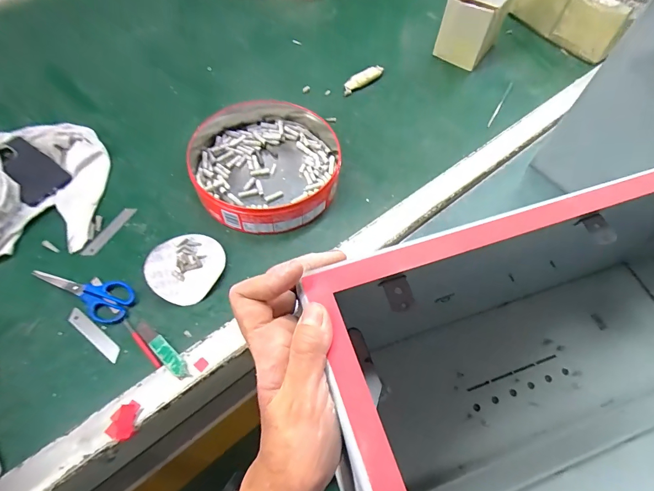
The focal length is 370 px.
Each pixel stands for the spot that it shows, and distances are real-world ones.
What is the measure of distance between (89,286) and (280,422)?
0.47 meters

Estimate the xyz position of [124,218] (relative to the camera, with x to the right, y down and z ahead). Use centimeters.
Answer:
(-33.0, -4.4, 60.6)

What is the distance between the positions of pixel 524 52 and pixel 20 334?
110.8cm

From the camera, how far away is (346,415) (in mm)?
192

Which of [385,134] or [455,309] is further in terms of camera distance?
[385,134]

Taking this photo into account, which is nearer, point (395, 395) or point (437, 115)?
point (395, 395)

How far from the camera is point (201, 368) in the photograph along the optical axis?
19.26 inches

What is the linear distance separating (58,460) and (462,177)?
69.8cm

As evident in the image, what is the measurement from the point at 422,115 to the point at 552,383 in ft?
1.71

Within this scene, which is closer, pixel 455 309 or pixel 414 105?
pixel 455 309

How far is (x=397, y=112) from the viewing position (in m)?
0.74

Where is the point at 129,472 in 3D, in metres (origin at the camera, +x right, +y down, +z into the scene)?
(-0.472, 0.542, 0.888)

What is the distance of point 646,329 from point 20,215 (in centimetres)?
97.0

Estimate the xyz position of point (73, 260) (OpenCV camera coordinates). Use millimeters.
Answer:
(-386, 23, 565)

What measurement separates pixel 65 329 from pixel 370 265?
0.48 meters

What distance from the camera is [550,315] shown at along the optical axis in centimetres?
54.0

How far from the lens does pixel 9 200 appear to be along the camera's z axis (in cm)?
56.3

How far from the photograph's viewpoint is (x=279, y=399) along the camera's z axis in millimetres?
192

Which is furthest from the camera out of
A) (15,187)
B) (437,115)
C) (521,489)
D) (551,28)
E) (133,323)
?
(551,28)

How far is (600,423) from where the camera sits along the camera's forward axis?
472mm

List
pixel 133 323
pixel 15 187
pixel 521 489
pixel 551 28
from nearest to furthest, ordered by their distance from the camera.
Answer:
pixel 521 489 → pixel 133 323 → pixel 15 187 → pixel 551 28

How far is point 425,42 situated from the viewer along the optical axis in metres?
0.86

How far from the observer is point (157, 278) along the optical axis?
53.9 cm
